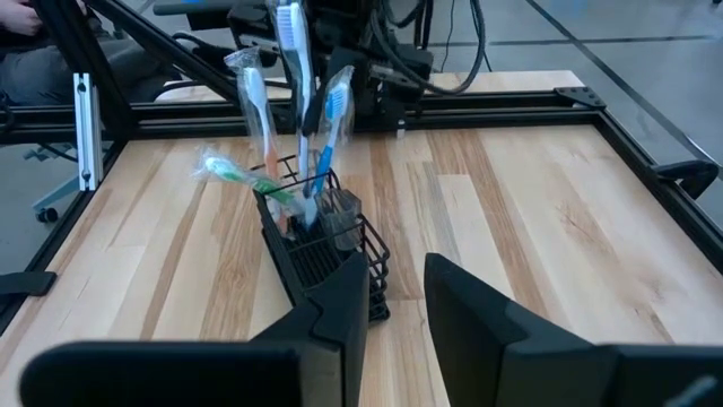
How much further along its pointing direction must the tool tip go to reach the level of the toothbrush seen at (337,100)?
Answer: The toothbrush seen at (337,100): 220 mm.
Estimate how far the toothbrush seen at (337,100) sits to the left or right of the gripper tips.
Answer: 31 mm to the left or so.
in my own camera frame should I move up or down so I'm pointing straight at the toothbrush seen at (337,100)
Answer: The answer is up.
